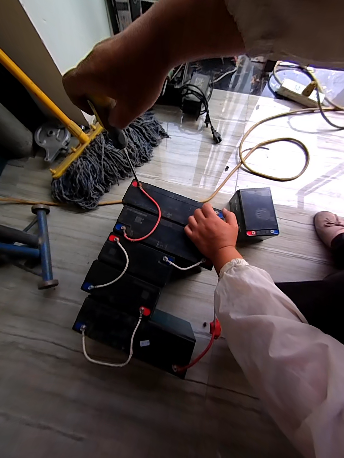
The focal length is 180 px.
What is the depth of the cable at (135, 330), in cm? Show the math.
Edges: (80, 328), (138, 328)
True span ≈ 12.3 cm
Span in pixels = 138 − 80 = 58 px
Depth = focal length × true span ÷ span in pixels = 180 × 12.3 ÷ 58 = 38.2 cm
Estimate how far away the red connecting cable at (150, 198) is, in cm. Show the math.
Edges: (141, 183), (127, 240)
True span ≈ 14.9 cm
Span in pixels = √((141 − 127)² + (240 − 183)²) = 59 px
Depth = focal length × true span ÷ span in pixels = 180 × 14.9 ÷ 59 = 45.5 cm
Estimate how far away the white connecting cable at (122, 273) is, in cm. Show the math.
Edges: (117, 237), (89, 290)
True span ≈ 14.0 cm
Span in pixels = √((117 − 89)² + (290 − 237)²) = 60 px
Depth = focal length × true span ÷ span in pixels = 180 × 14.0 ÷ 60 = 42.0 cm
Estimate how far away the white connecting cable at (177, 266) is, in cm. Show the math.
Edges: (162, 259), (203, 261)
True span ≈ 9.8 cm
Span in pixels = √((203 − 162)² + (261 − 259)²) = 41 px
Depth = focal length × true span ÷ span in pixels = 180 × 9.8 ÷ 41 = 43.0 cm
